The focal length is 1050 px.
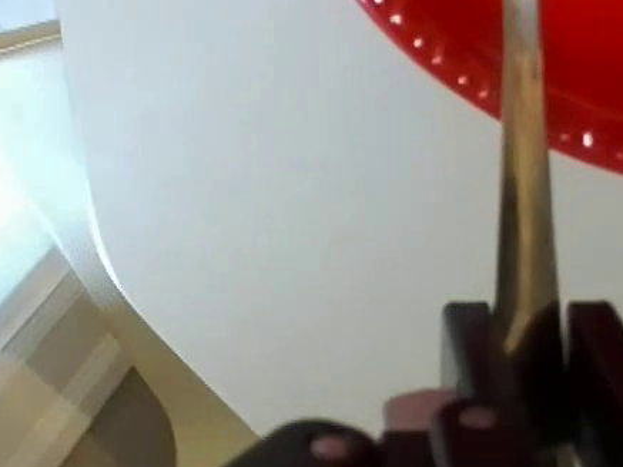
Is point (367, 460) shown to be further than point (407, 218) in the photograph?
No

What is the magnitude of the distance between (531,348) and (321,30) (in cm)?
12.0

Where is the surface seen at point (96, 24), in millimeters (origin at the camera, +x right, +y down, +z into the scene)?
(-57, -55, 278)

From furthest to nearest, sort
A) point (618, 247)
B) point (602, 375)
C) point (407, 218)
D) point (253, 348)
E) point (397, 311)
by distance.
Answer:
1. point (253, 348)
2. point (397, 311)
3. point (407, 218)
4. point (618, 247)
5. point (602, 375)

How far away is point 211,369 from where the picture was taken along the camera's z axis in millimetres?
350

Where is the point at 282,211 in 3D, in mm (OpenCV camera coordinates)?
(-8, -6, 294)

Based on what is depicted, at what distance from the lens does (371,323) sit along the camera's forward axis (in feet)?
1.012

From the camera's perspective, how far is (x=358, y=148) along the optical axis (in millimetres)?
271

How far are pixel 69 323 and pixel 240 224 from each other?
65.9cm

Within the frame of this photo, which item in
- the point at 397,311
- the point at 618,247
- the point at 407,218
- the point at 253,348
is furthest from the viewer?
the point at 253,348

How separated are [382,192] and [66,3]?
9.7cm

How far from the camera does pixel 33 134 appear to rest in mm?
672

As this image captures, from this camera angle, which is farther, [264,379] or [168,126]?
[264,379]

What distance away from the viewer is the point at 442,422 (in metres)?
0.126

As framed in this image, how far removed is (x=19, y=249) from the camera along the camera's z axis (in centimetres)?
156.7

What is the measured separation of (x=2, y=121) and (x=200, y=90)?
0.435 meters

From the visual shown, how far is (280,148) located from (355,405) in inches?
3.83

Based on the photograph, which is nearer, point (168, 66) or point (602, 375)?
point (602, 375)

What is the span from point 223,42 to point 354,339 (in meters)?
0.101

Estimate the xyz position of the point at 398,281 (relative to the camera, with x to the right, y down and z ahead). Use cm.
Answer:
(2.5, 1.3, 29.4)

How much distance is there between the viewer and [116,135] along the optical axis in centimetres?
30.1

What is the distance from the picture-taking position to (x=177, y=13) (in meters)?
0.266

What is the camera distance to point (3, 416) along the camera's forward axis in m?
0.855
